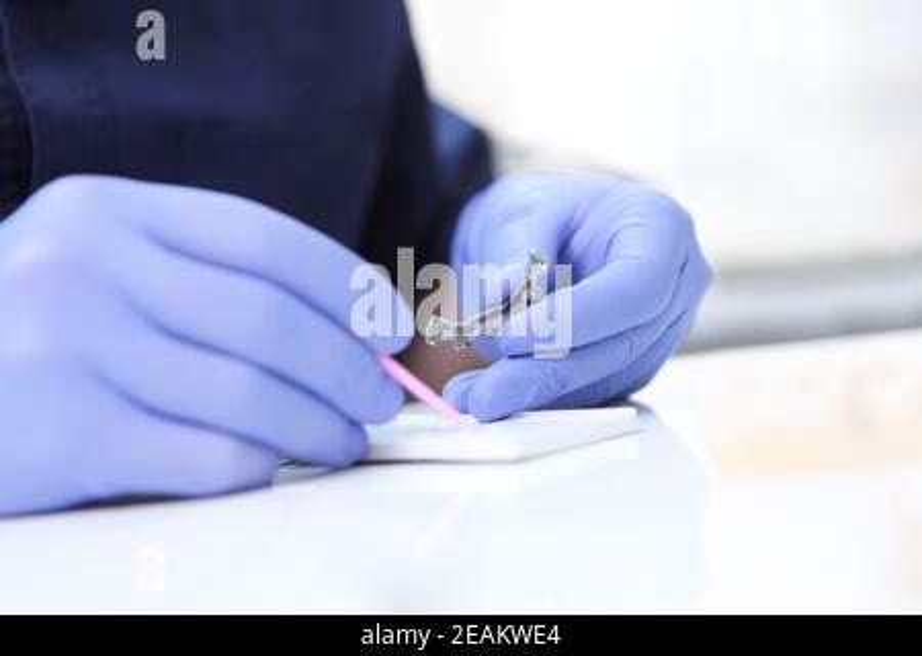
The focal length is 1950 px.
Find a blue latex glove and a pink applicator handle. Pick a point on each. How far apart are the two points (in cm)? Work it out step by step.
Blue latex glove: at (603, 294), depth ≈ 68.5 cm
Pink applicator handle: at (423, 390), depth ≈ 60.4 cm
Difference across the image ≈ 6.9 cm
Depth difference = 68.5 − 60.4 = 8.1 cm
Straight-line distance = √(difference across the image² + depth difference²) = √(6.9² + 8.1²) = 10.6 cm
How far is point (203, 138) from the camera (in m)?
0.788
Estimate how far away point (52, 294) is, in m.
0.558
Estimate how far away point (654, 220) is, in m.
0.740
